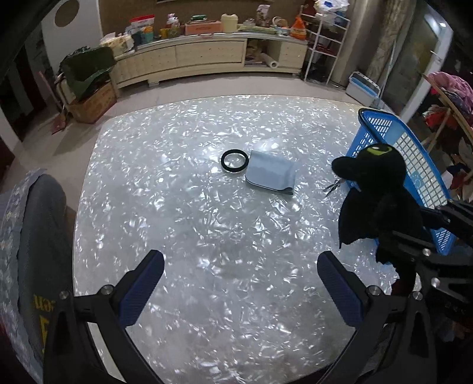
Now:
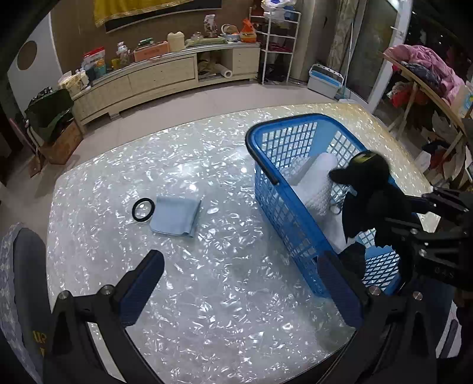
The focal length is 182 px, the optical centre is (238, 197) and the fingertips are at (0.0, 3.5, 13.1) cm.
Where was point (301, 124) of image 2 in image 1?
[382, 119]
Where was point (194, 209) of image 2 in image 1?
[293, 168]
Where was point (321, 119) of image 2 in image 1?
[393, 119]
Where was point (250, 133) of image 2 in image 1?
[361, 112]
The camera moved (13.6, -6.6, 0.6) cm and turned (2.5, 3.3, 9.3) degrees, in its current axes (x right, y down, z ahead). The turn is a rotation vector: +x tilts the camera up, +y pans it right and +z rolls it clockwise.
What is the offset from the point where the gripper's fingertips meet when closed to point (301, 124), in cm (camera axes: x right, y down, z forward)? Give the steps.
Match in image 1: (382, 119)
Lens distortion: too large to triangulate
Depth ≈ 24.5 cm
Right of the camera ≈ 9.3 cm
Down from the camera ≈ -11.0 cm
From the fingertips = (right, down, depth) - fingertips = (9.3, -11.0, 24.5) - (0.0, 3.5, 13.1) = (9.3, -14.5, 11.4) cm
Between the fingers? no
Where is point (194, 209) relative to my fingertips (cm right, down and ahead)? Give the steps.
Match in image 1: (293, 168)
Lens distortion: small
Without the rotation = (293, 168) rotated by (-2.5, -3.3, -9.3) degrees = (277, 169)
Parallax in x = 277 - 194 = 83 px
Pixels from centre = 277 - 238 = 39 px
Depth = (focal length × move right - pixels from centre × move ahead) / parallax = (182 × 13.6 - 39 × 0.6) / 83 = (2475.2 - 23.4) / 83 = 2451.8 / 83 = 29.5 cm
Right of the camera ≈ -7.4 cm
Down from the camera ≈ 2.0 cm
From the fingertips = (right, down, depth) - fingertips = (-7.4, 2.0, 29.5) - (0.0, 3.5, 13.1) = (-7.4, -1.5, 16.4) cm
Between the fingers? no
